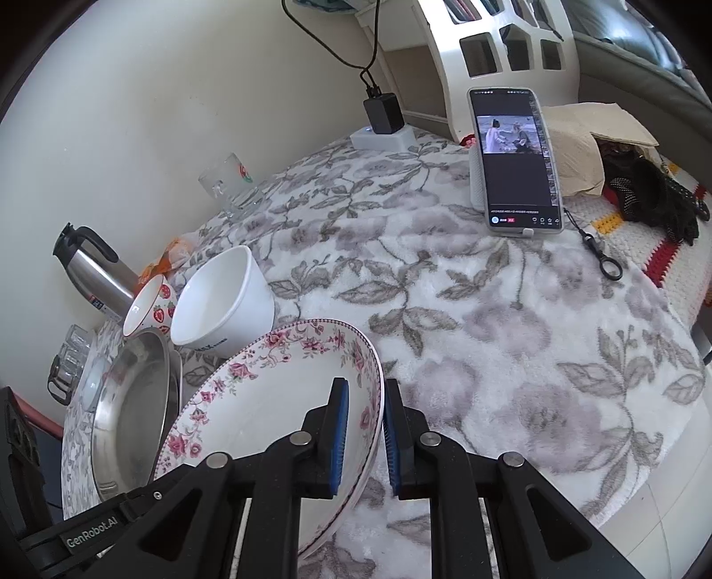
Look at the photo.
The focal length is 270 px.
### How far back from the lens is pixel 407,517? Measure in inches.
5.2

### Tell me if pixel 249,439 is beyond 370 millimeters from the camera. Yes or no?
no

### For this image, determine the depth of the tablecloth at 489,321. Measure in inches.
7.2

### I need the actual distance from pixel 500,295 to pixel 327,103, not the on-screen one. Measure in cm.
56.0

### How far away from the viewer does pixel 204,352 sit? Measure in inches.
9.0

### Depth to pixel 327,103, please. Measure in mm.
469

